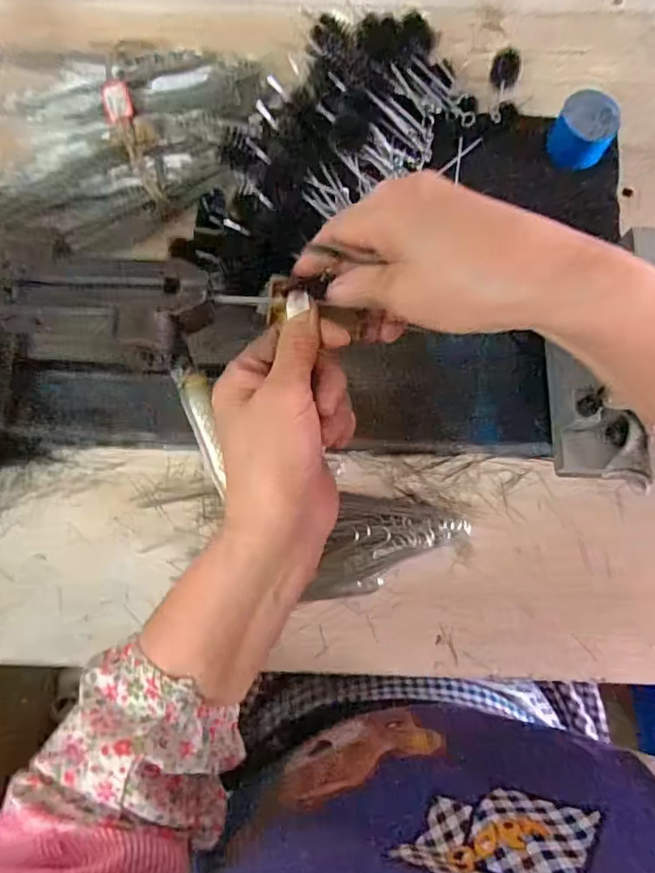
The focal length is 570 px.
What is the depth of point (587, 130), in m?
0.468
